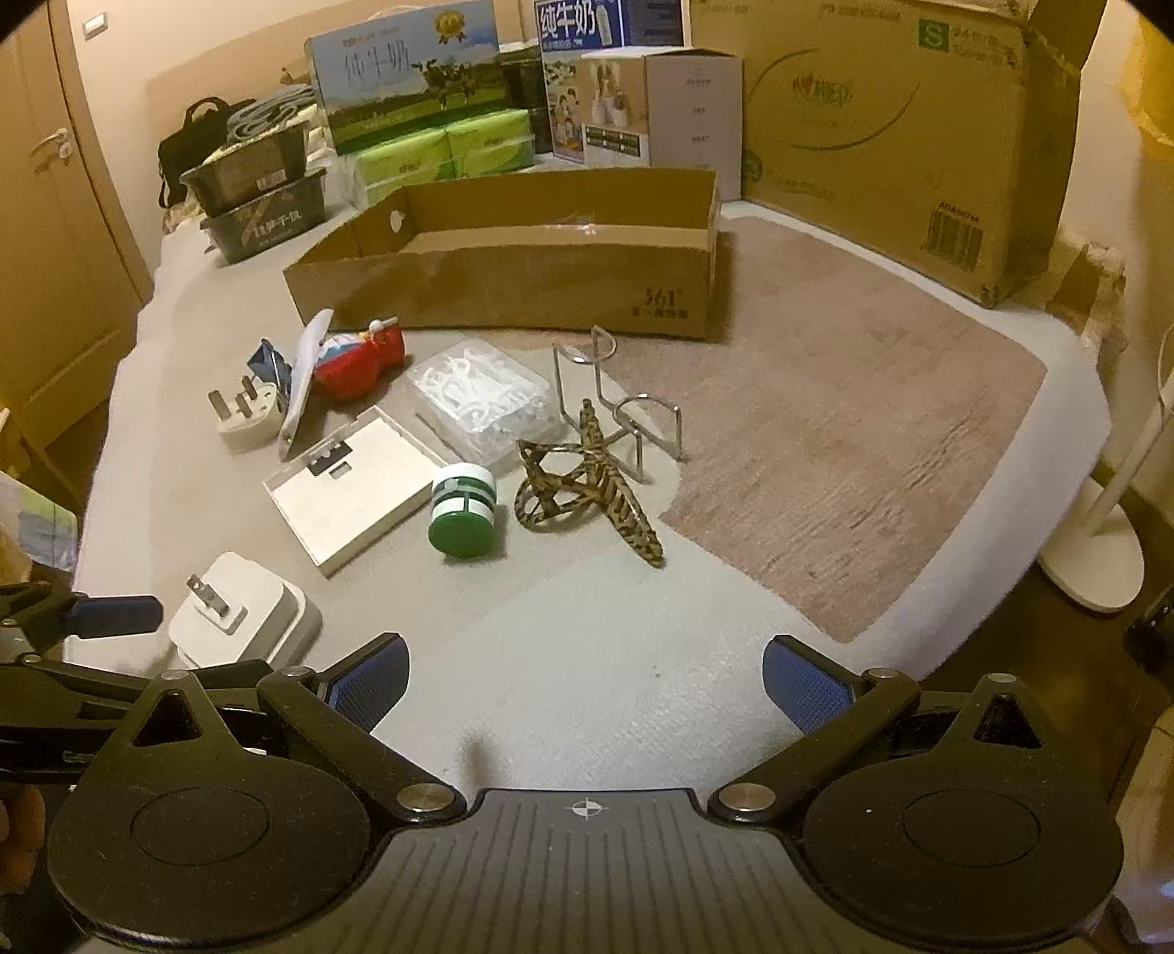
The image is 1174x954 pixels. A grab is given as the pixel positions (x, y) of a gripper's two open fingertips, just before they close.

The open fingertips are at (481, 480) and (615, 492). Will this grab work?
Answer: No

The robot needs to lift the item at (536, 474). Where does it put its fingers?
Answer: [[542, 546], [555, 442]]

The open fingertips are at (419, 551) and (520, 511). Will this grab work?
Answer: Yes

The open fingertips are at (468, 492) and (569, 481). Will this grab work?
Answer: No

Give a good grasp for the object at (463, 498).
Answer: [[419, 525], [521, 514]]

